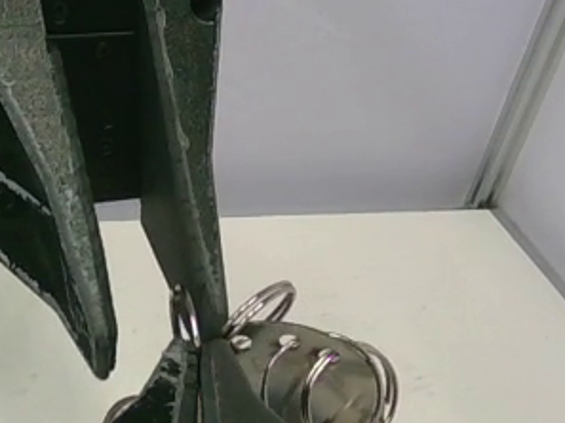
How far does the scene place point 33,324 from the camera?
0.659 meters

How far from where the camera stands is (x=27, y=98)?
154mm

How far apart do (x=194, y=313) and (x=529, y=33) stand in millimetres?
839

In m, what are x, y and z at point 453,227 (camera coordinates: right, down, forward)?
(0.206, 0.021, 0.927)

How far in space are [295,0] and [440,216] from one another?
1.066 ft

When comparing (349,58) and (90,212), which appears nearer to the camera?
(90,212)

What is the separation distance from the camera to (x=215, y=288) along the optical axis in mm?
157

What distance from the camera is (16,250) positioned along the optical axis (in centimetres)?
18.2

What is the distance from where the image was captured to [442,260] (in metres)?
0.866

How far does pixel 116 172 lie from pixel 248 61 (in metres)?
0.626

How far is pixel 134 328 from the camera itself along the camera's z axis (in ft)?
2.232

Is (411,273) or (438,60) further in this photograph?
(438,60)

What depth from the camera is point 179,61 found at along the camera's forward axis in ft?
0.555

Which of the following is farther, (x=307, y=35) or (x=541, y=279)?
(x=541, y=279)

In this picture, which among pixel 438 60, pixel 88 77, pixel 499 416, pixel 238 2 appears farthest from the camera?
pixel 438 60

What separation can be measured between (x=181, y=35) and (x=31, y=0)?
3.4cm

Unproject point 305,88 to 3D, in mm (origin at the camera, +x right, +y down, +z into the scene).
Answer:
(24, -138, 858)

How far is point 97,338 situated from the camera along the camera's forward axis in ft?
0.476

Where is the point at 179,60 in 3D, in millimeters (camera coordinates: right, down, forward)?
(-24, -34, 169)

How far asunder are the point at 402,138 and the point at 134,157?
30.01 inches

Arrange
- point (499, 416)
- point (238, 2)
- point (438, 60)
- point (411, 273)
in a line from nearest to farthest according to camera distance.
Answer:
point (499, 416) < point (238, 2) < point (411, 273) < point (438, 60)

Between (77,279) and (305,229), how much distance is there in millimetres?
721

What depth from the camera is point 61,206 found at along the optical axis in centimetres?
14.9
